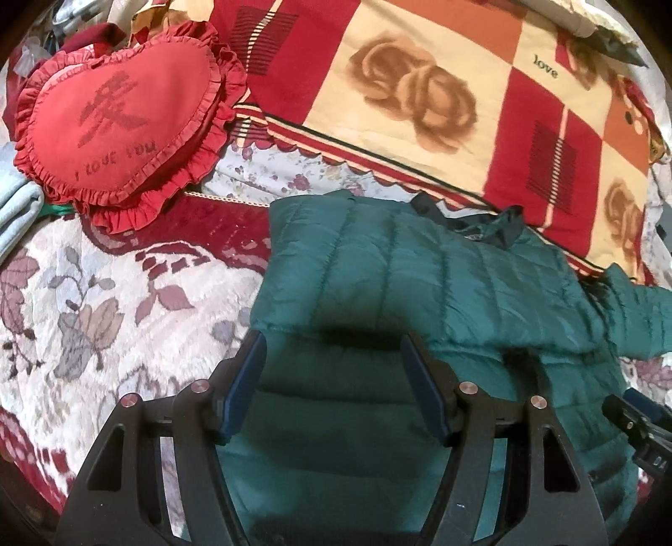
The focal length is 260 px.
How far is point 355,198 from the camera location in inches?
12.62

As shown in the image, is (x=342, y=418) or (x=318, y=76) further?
(x=318, y=76)

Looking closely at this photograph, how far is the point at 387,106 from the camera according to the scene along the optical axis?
0.30 metres

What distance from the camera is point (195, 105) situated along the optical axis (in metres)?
0.28

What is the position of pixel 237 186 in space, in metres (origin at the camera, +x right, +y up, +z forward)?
(-0.144, 0.135, 0.358)

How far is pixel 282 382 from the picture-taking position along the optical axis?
0.495 ft

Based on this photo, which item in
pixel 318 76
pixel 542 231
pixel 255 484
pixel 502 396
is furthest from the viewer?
pixel 542 231

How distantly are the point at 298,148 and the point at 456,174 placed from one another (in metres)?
0.22

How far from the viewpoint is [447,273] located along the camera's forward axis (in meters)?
0.20

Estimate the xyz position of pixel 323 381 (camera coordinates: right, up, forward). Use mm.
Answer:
(-6, -66, 153)

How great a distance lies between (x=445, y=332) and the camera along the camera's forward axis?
17.1 cm

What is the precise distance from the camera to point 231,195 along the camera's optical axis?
365mm

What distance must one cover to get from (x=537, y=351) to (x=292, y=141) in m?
0.38

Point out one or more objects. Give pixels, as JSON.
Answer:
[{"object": "floral bed cover", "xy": [105, 303]}, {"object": "folded pale blue cloth", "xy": [16, 209]}, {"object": "red heart-shaped ruffled pillow", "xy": [122, 117]}]

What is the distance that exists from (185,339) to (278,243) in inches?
4.65

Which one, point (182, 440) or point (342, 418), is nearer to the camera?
point (182, 440)

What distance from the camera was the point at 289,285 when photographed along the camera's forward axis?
192 mm

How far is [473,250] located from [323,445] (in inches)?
8.67
